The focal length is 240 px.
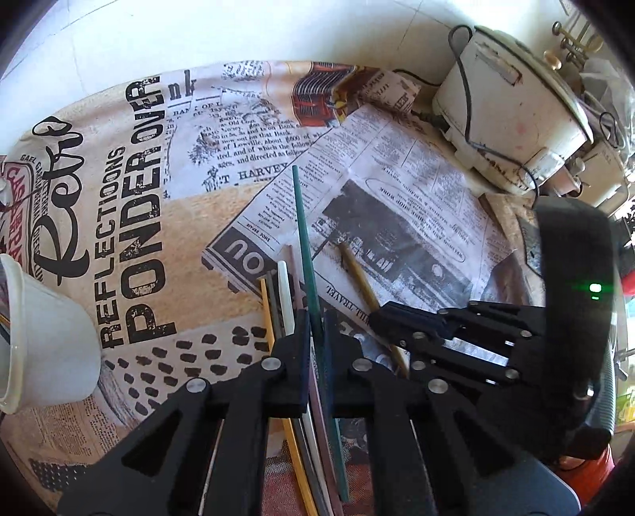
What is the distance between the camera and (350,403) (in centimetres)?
6.5

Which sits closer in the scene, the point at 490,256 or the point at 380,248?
the point at 380,248

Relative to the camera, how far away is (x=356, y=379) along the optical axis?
73 mm

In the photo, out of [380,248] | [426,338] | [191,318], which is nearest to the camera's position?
[426,338]

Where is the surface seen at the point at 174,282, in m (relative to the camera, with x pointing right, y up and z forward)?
(-0.104, -0.019, 0.155)

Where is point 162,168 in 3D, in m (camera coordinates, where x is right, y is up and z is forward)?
(-0.149, 0.084, 0.189)

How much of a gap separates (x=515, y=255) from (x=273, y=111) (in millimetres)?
349

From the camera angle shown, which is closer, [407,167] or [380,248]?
[380,248]

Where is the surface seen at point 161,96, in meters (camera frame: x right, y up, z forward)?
(-0.183, 0.186, 0.195)

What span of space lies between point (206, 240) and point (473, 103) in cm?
36.6

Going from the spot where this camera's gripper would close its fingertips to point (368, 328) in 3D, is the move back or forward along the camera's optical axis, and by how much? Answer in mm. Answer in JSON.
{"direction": "forward", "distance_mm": 45}

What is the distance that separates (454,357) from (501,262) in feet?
0.687

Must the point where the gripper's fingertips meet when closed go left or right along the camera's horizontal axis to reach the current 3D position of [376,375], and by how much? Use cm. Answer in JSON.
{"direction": "right", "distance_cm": 2.0}

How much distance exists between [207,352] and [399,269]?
6.52 inches

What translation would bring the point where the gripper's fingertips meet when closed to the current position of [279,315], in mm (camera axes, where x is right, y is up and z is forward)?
(-26, -7, 34)

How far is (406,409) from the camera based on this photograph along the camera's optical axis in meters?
0.062

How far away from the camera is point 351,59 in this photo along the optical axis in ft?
0.871

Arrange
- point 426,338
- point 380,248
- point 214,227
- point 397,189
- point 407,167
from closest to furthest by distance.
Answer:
point 426,338 → point 214,227 → point 380,248 → point 397,189 → point 407,167

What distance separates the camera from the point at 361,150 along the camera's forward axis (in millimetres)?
257

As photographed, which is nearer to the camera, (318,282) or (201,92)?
(318,282)

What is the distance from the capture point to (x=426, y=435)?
53mm

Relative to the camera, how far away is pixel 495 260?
0.242m

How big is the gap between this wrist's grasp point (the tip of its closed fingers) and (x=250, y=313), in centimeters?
5.6

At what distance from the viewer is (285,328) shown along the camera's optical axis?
160 mm

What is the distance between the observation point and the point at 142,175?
181mm

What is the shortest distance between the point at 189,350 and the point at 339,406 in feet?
0.398
